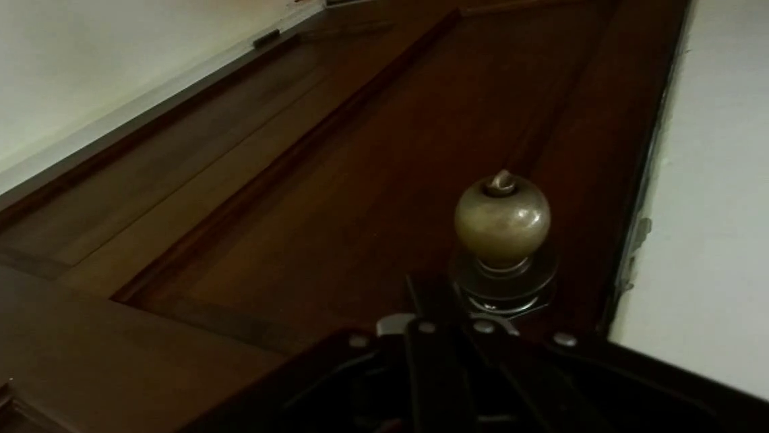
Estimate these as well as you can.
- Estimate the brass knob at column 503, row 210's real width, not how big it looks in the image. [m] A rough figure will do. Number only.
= 0.05
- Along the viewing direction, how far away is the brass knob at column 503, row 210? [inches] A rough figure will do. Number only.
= 11
